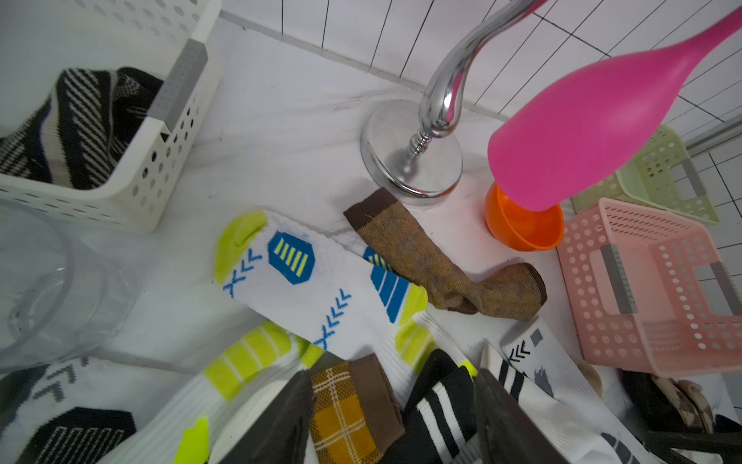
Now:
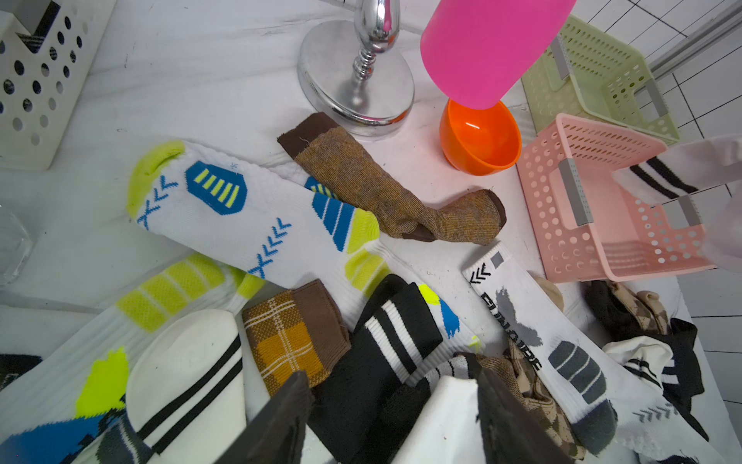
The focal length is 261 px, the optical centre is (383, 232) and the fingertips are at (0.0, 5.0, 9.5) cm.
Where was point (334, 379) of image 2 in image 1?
[386, 462]
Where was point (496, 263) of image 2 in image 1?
[535, 341]
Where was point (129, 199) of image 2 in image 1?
[216, 264]
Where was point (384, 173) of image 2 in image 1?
[436, 248]
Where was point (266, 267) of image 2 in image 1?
[329, 338]
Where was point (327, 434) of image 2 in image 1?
out of view
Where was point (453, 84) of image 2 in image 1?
[517, 188]
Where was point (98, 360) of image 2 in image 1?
[187, 428]
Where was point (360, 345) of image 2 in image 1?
[412, 429]
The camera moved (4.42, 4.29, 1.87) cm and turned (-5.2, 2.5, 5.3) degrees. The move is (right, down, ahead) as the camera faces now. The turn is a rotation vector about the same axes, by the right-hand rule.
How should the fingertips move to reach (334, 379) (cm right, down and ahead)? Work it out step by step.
Same point in image 1: (386, 462)
Lens distortion: small
Without the rotation = (386, 462) rotated by (5.2, -2.5, -5.3) degrees = (393, 422)
Shift in x = 393 - 334 = 59 px
Pixels from centre = 393 - 383 = 10 px
Depth = (focal length · move right - pixels from centre · move ahead) / shift = (261 · 4.42 - 10 · 1.87) / 59 = (1153.62 - 18.7) / 59 = 1134.92 / 59 = 19.2 cm
Right of the camera ≈ -3.6 cm
Down from the camera ≈ 10.1 cm
Offset = (right, down, depth) - fingertips = (-3.6, 10.1, 19.2) - (0.0, 5.0, 9.5) = (-3.6, 5.1, 9.7) cm
Between the fingers? no
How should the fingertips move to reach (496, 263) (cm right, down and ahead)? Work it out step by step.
Same point in image 1: (535, 341)
Lens distortion: small, but non-square pixels can throw off triangulation
Depth by eye ≈ 31.9 cm
Right of the camera ≈ 13.8 cm
Down from the camera ≈ 3.5 cm
Offset = (right, down, depth) - fingertips = (13.8, 3.5, 31.9) - (0.0, 5.0, 9.5) = (13.8, -1.5, 22.4) cm
Between the fingers? no
